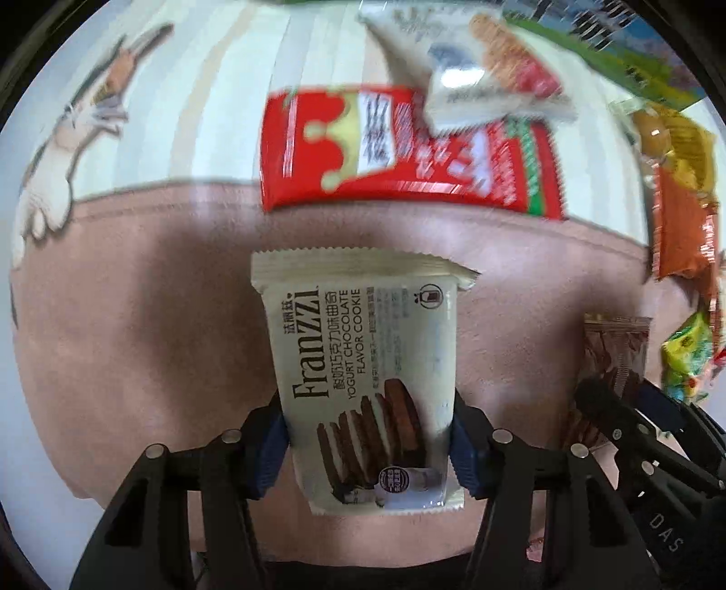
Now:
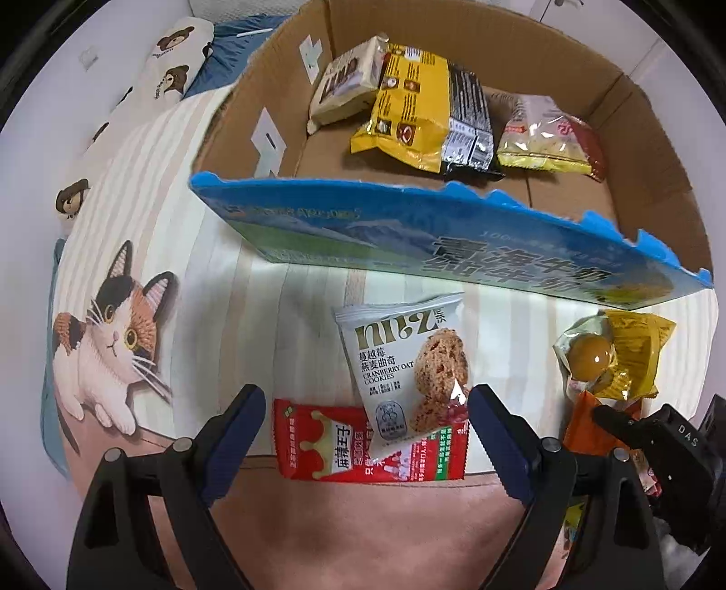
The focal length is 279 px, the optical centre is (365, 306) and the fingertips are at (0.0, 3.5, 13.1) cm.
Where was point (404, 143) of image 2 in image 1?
out of view
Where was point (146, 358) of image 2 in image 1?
[109, 98]
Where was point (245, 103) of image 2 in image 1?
out of view
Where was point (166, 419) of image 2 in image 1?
[107, 161]
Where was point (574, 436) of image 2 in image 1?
[665, 214]
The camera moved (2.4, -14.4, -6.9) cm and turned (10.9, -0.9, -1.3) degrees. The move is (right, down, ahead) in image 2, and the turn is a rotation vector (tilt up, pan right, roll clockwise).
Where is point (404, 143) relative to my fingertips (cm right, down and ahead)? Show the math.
Same point in image 1: out of view, so can't triangulate
Estimated depth ≈ 17.2 cm
Right of the camera ≈ 2.7 cm
Down from the camera ≈ -11.6 cm
From the fingertips = (right, down, depth) - fingertips = (2.7, -11.6, 17.2) - (0.0, 3.5, 13.1) = (2.7, -15.1, 4.1) cm
If I closed now, would that point be between the fingertips? no
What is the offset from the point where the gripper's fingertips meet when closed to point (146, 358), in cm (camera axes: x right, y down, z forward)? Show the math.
Same point in image 1: (109, 98)
Lens distortion: too large to triangulate
Estimated depth ≈ 15.7 cm
Right of the camera ≈ -16.3 cm
Down from the camera ≈ 3.8 cm
From the fingertips = (right, down, depth) - fingertips = (-16.3, 3.8, 15.7) - (0.0, 3.5, 13.1) = (-16.3, 0.3, 2.6) cm
If I closed now, would that point be between the fingertips? no
